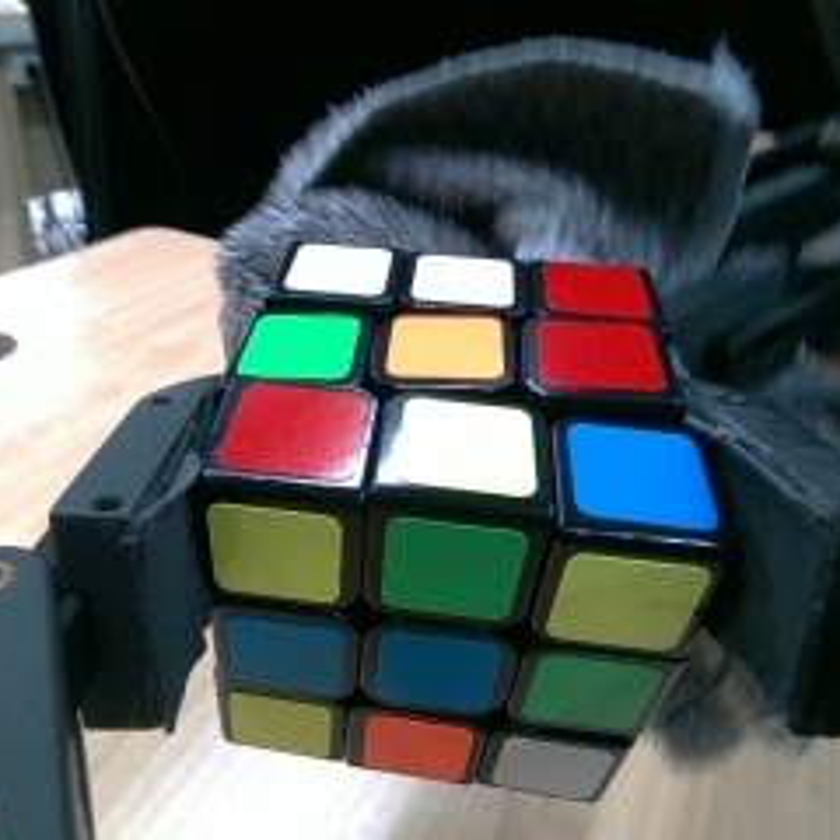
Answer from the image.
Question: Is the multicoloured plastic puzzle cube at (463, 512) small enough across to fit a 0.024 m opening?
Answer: no

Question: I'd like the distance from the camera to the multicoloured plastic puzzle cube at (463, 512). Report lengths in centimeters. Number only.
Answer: 7.9

